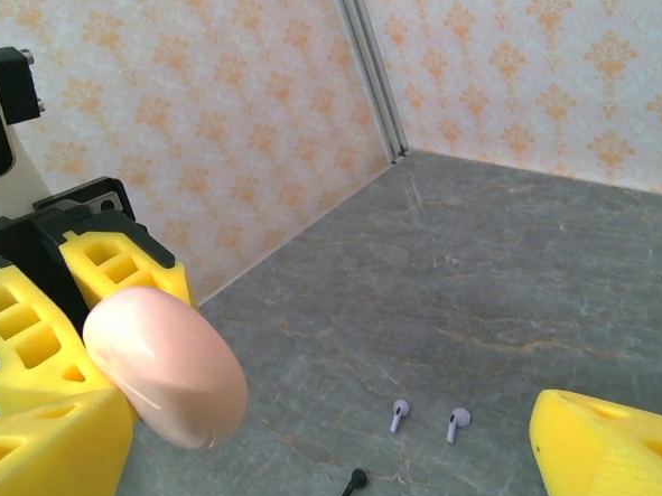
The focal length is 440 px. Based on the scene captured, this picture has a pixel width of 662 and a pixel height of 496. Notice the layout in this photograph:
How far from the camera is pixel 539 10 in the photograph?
0.548 metres

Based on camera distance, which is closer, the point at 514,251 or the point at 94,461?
the point at 94,461

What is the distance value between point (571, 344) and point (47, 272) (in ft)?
1.420

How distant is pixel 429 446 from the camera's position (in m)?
0.393

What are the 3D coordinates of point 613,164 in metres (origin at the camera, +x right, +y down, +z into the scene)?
(0.380, -0.113, 0.585)

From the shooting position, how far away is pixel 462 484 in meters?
0.358

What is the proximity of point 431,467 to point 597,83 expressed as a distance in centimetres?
49.4

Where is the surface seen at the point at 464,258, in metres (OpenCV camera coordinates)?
(0.173, 0.013, 0.571)

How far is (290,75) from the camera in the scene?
2.559ft

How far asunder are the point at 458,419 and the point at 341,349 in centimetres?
17.1

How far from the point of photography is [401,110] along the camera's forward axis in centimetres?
87.9

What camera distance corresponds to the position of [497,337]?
456 mm

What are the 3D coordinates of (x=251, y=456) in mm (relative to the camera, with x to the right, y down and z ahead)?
(-83, 217, 455)

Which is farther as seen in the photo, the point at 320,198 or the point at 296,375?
the point at 320,198

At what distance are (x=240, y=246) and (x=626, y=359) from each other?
62.5 centimetres

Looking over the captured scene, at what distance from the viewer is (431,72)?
756mm

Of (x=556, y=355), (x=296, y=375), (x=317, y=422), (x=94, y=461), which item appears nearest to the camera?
(x=94, y=461)

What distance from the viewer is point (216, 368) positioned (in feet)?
0.349

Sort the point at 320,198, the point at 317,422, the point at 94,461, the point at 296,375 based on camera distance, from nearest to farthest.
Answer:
the point at 94,461, the point at 317,422, the point at 296,375, the point at 320,198

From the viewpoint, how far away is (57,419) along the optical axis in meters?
0.076

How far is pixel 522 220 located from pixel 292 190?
16.97 inches

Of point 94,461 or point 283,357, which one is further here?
point 283,357

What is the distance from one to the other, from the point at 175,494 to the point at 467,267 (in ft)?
1.382
